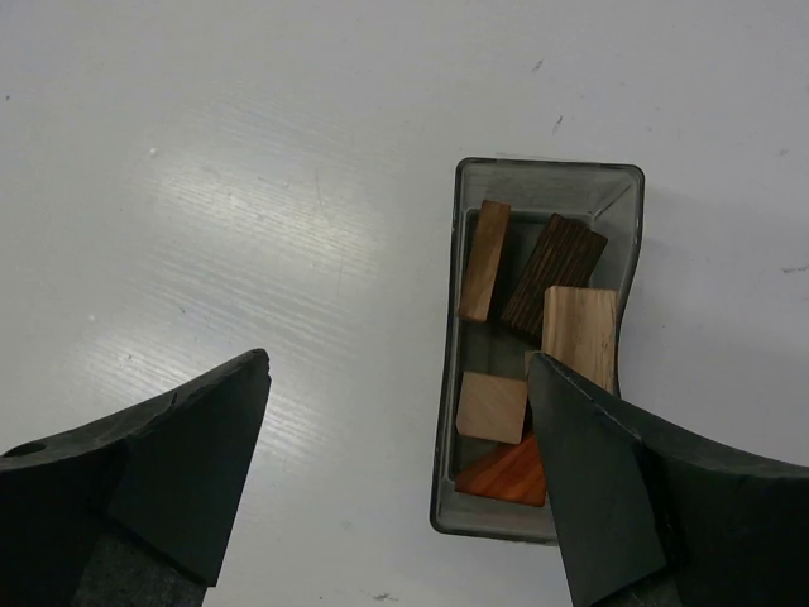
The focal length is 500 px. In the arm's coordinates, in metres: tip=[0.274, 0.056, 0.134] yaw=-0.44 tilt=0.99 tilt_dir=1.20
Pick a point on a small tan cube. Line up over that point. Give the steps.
Small tan cube: at (493, 401)
Spot straight below the gripper: (430, 360)
Error right in the picture ≈ 0.033 m
Error up in the picture ≈ -0.020 m
Picture right, in the arm's axes = (cos(yaw), sin(yaw)) = (cos(-0.44), sin(-0.44)) = (0.905, -0.426)
Picture up, in the arm's axes = (-sin(yaw), cos(yaw)) = (0.426, 0.905)
Move = error right · picture right + error up · picture up = 0.033 · (0.905, -0.426) + (-0.020) · (0.426, 0.905) = (0.021, -0.032) m
New position = tip + move = (0.274, 0.056) + (0.021, -0.032) = (0.295, 0.024) m
Distance to move = √(0.021² + (-0.032)²) = 0.038 m
Lined up before the move (within 0.02 m)? 0.038 ≥ 0.02, so no
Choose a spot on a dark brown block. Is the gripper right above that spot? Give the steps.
Dark brown block: at (569, 247)
Spot straight below the gripper: (430, 360)
Error right in the picture ≈ 0.070 m
Error up in the picture ≈ 0.054 m
Picture right, in the arm's axes = (cos(yaw), sin(yaw)) = (cos(-0.44), sin(-0.44)) = (0.905, -0.426)
Picture up, in the arm's axes = (-sin(yaw), cos(yaw)) = (0.426, 0.905)
Move = error right · picture right + error up · picture up = 0.070 · (0.905, -0.426) + 0.054 · (0.426, 0.905) = (0.086, 0.019) m
New position = tip + move = (0.274, 0.056) + (0.086, 0.019) = (0.360, 0.075) m
Distance to move = √(0.086² + 0.019²) = 0.088 m
Lined up (within 0.02 m)? 0.088 ≥ 0.02, so no
